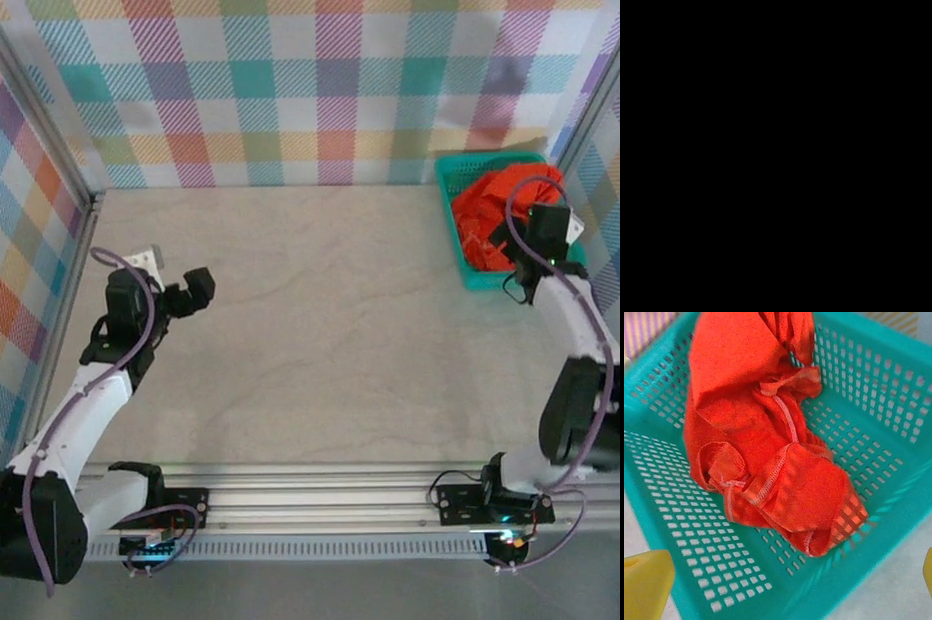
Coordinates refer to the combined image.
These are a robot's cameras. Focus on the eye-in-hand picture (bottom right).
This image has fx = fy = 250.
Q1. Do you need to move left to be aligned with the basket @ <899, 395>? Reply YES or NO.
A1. NO

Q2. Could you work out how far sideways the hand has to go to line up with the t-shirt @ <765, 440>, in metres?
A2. I'd say 0.036 m to the left.

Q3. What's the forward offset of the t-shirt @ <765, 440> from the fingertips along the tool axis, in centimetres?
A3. That'd be 21.2 cm.

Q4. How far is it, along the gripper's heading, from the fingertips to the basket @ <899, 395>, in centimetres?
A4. Roughly 16.0 cm ahead of the tips.

